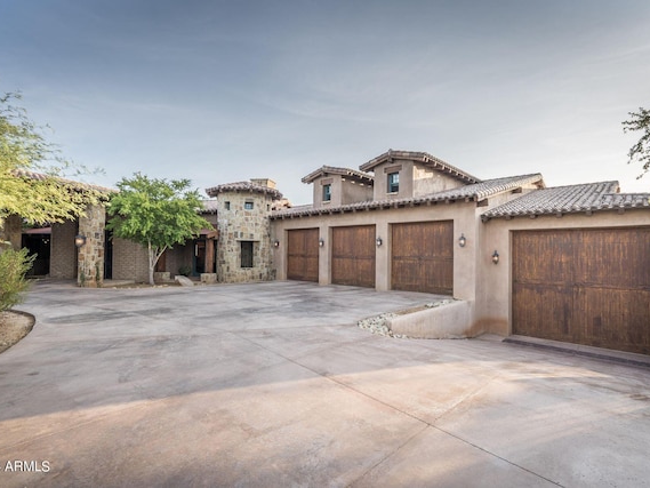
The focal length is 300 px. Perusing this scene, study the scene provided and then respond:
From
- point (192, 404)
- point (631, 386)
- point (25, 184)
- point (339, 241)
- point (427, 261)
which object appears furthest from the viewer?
point (339, 241)

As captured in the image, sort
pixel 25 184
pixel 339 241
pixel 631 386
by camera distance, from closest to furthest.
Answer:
1. pixel 631 386
2. pixel 25 184
3. pixel 339 241

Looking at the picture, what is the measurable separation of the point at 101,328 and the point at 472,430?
22.5 ft

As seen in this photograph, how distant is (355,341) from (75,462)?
4.14 metres

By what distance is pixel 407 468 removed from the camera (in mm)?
2212

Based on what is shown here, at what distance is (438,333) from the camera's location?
8342mm

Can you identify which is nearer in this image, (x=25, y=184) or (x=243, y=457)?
(x=243, y=457)

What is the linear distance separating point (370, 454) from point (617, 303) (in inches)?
395

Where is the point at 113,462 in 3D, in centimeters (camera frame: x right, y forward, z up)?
(-156, 226, -161)

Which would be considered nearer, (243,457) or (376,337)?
(243,457)

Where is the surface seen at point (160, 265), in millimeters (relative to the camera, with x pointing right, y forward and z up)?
(-10079, 18733, -1322)

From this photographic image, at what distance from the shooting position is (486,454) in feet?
7.77

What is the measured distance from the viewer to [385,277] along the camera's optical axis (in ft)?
40.7

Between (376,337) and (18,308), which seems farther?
(18,308)

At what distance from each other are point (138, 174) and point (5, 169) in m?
9.85

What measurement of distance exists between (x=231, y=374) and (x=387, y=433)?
2.21m

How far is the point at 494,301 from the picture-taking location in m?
10.3

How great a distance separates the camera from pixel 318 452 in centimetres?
239

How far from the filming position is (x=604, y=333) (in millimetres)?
8505

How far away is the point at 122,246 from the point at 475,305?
714 inches

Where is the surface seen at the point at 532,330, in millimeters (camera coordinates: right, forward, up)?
(6958, 9746, -2893)

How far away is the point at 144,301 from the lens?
32.4 feet

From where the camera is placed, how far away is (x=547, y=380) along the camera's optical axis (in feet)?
13.7
